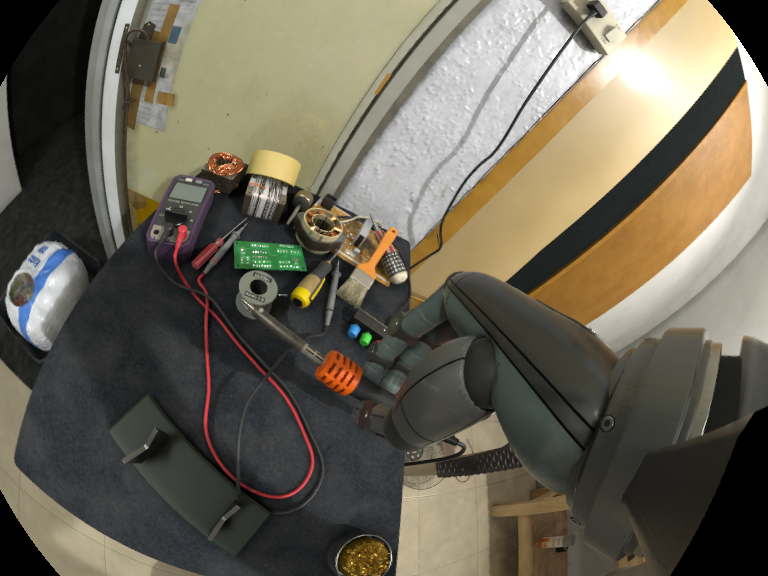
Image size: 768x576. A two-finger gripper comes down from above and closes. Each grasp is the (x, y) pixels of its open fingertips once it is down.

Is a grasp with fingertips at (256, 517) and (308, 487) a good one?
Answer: No

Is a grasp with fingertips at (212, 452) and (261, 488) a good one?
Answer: Yes

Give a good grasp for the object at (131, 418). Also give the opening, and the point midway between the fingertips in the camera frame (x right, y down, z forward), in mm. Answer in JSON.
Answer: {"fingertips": [[218, 454], [254, 487]], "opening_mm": 42, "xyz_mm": [-126, 156, 159]}

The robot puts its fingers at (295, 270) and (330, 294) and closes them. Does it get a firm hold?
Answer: Yes

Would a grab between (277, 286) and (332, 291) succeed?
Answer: Yes

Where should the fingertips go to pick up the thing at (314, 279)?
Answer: [[297, 275], [325, 296]]

